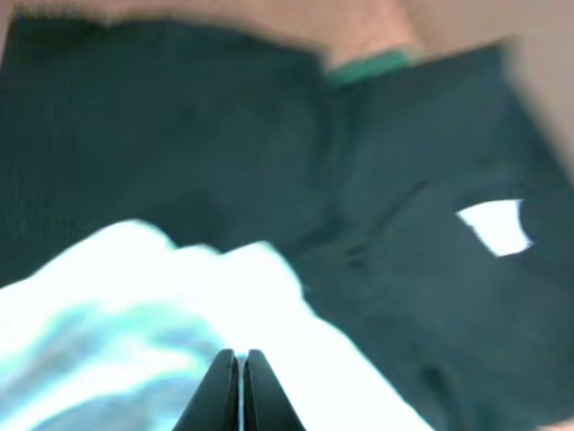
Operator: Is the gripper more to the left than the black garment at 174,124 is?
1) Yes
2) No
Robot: 2
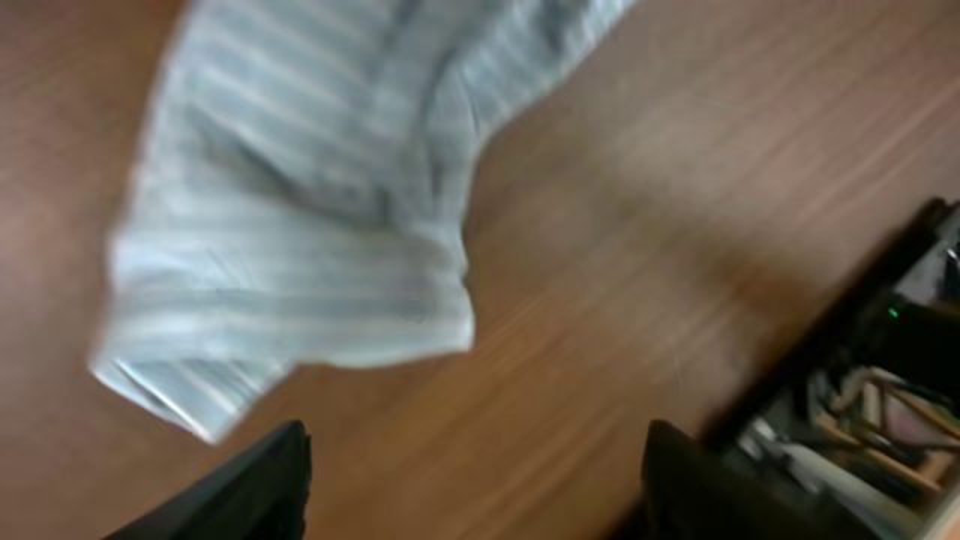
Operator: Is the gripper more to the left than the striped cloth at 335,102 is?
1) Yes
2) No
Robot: 2
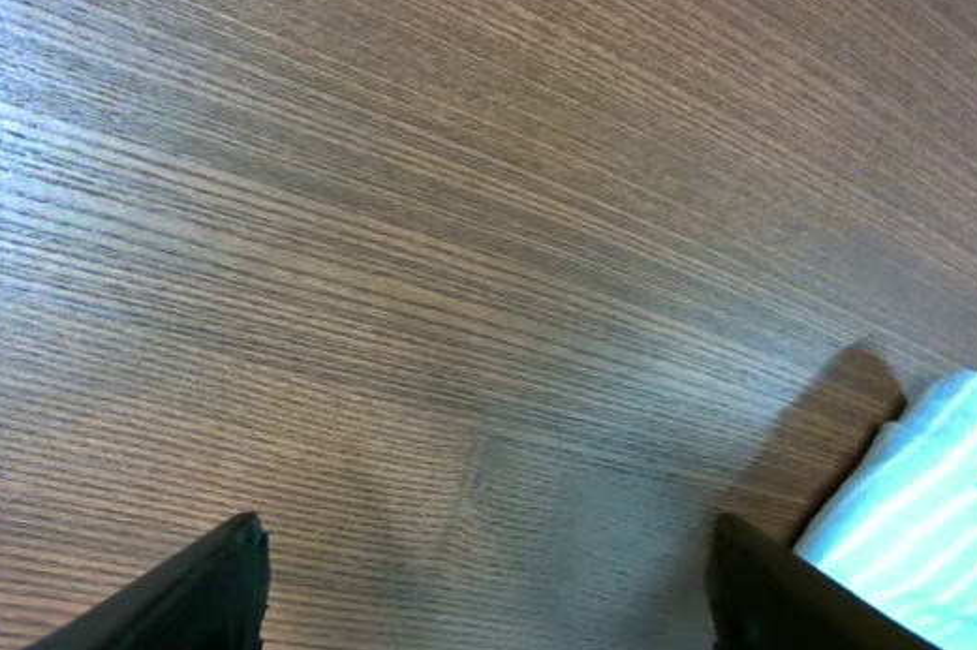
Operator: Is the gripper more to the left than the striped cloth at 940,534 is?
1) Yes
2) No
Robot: 1
